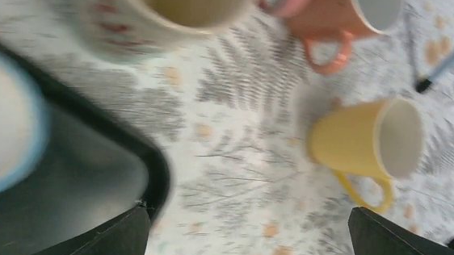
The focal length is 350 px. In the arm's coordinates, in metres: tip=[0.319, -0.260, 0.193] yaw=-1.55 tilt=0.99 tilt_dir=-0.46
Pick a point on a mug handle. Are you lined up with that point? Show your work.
Mug handle: at (384, 182)
Where the gripper would land if lowered straight down: (133, 181)
Offset right in the image ≈ 0.221 m
Offset up in the image ≈ -0.005 m
Image right, in the arm's axes = (cos(yaw), sin(yaw)) = (cos(-1.55), sin(-1.55)) = (0.021, -1.000)
Image up, in the arm's axes = (-sin(yaw), cos(yaw)) = (1.000, 0.021)
Move = offset right · image right + offset up · image up = 0.221 · (0.021, -1.000) + (-0.005) · (1.000, 0.021) = (0.000, -0.221) m
Goal = tip + move = (0.319, -0.260) + (0.000, -0.221) = (0.319, -0.481) m
Length of the move = √(0.000² + (-0.221)²) = 0.221 m
Lined up (within 0.02 m)? 0.221 ≥ 0.02, so no
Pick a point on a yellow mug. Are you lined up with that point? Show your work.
Yellow mug: at (367, 136)
Where the gripper would land if lowered straight down: (133, 181)
Offset right in the image ≈ 0.188 m
Offset up in the image ≈ 0.040 m
Image right, in the arm's axes = (cos(yaw), sin(yaw)) = (cos(-1.55), sin(-1.55)) = (0.021, -1.000)
Image up, in the arm's axes = (-sin(yaw), cos(yaw)) = (1.000, 0.021)
Move = offset right · image right + offset up · image up = 0.188 · (0.021, -1.000) + 0.040 · (1.000, 0.021) = (0.044, -0.187) m
Goal = tip + move = (0.319, -0.260) + (0.044, -0.187) = (0.363, -0.447) m
Length of the move = √(0.044² + (-0.187)²) = 0.192 m
Lined up (within 0.02 m)? 0.192 ≥ 0.02, so no
